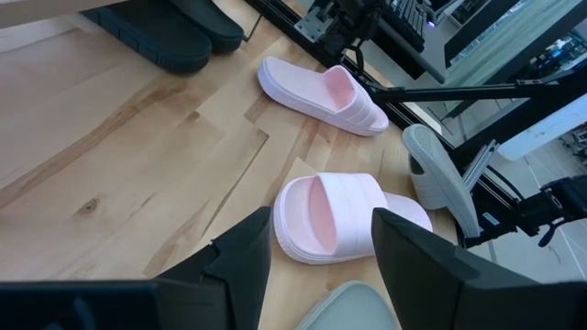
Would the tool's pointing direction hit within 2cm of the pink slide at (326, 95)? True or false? false
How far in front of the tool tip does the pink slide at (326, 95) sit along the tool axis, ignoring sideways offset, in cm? around 39.2cm
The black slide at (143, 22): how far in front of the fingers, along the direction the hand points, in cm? around 27.3cm
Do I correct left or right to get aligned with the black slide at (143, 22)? left
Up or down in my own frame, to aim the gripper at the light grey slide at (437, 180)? down
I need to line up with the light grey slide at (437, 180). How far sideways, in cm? right: 20.3cm
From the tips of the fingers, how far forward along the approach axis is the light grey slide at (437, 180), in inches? around 12.7in
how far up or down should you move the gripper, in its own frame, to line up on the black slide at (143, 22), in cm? up: 9.6cm
